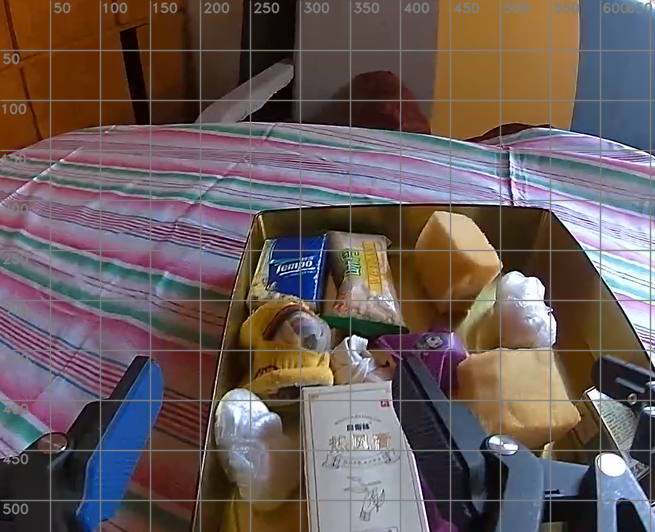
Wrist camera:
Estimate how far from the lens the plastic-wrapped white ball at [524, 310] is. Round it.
~26 centimeters.
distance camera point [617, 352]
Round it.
~24 centimeters.
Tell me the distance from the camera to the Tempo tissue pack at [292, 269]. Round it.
~31 centimeters.
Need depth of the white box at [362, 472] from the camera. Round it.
~17 centimeters.
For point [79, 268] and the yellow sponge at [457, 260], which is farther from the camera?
Point [79, 268].
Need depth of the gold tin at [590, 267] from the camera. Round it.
~28 centimeters.
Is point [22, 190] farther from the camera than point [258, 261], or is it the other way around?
Point [22, 190].
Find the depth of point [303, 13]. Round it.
~94 centimeters.
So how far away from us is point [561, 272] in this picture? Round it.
~32 centimeters.
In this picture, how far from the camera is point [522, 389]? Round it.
~21 centimeters.
